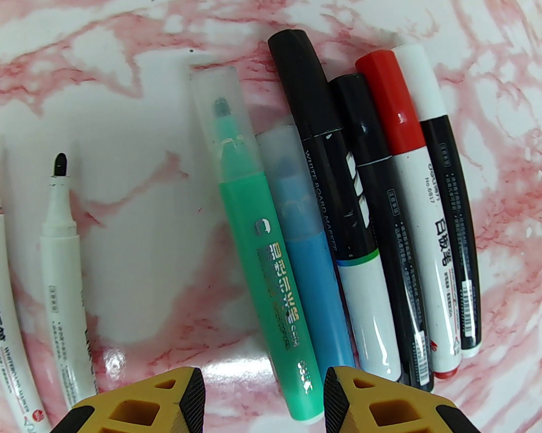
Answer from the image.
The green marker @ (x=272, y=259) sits 10.2 cm from the camera.
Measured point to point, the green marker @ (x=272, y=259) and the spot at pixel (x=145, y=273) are 4.4 cm apart.
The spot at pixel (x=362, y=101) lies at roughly 10.4 cm from the camera.
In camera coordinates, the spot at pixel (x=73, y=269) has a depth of 9.3 cm.
